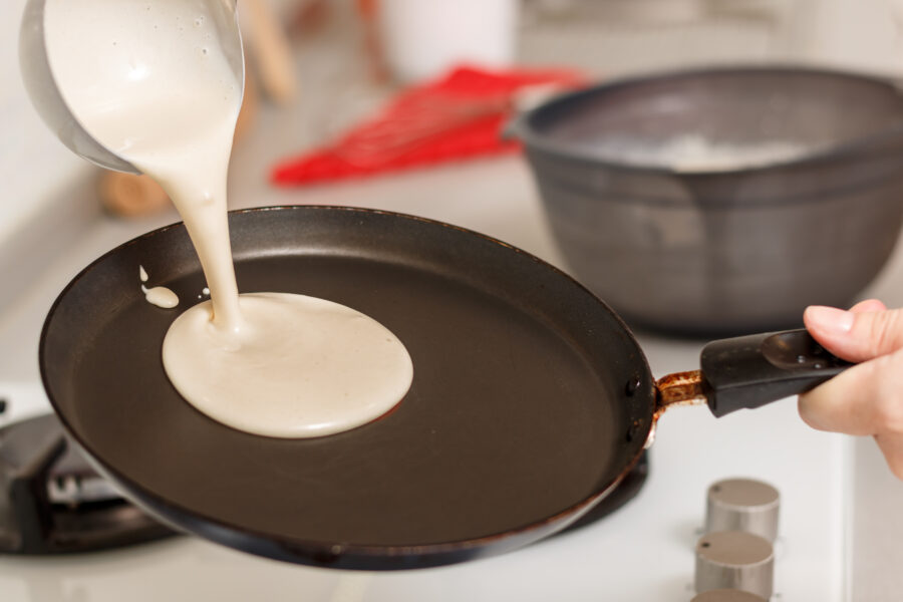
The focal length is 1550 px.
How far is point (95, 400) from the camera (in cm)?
66.9
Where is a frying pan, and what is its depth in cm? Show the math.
Location: (424, 460)
Opposite edges: (45, 387), (840, 369)
Span in pixels = √((840 − 45)² + (387 − 369)²) = 795 px
Real span ≈ 35.1 cm
Depth = focal length × real span / span in pixels = 1550 × 35.1 / 795 = 68.4 cm
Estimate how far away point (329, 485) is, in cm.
65.6
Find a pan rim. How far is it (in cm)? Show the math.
Location: (319, 546)
Opposite edges: (63, 425), (635, 461)
Span in pixels = √((635 − 63)² + (461 − 425)²) = 573 px
Real span ≈ 21.3 cm
Depth = focal length × real span / span in pixels = 1550 × 21.3 / 573 = 57.6 cm
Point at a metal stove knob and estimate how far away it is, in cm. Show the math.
Location: (742, 508)
Opposite edges: (706, 502), (777, 512)
Span in pixels = √((777 − 706)² + (512 − 502)²) = 72 px
Real span ≈ 3.4 cm
Depth = focal length × real span / span in pixels = 1550 × 3.4 / 72 = 73.2 cm
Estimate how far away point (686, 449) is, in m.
0.85
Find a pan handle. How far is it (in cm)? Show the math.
Location: (750, 371)
Opposite edges: (658, 391), (849, 363)
Span in pixels = √((849 − 658)² + (391 − 363)²) = 193 px
Real span ≈ 8.0 cm
Depth = focal length × real span / span in pixels = 1550 × 8.0 / 193 = 64.2 cm
